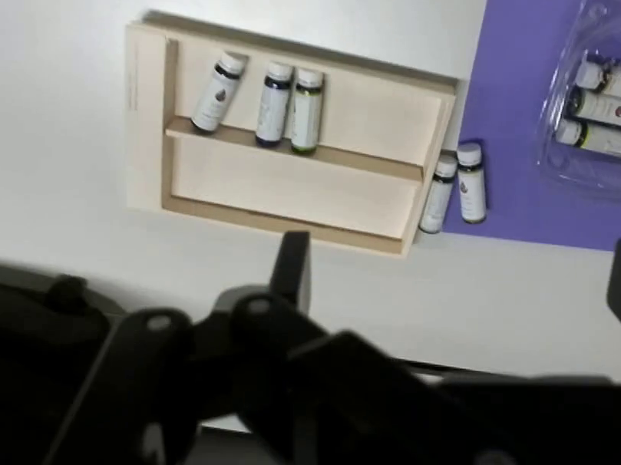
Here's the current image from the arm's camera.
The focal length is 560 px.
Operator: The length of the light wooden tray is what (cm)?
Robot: about 28.6 cm
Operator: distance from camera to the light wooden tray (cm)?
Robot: about 56.6 cm
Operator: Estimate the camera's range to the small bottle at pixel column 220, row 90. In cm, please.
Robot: about 50.1 cm
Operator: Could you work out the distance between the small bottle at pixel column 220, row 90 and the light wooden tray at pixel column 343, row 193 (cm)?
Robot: about 15.6 cm
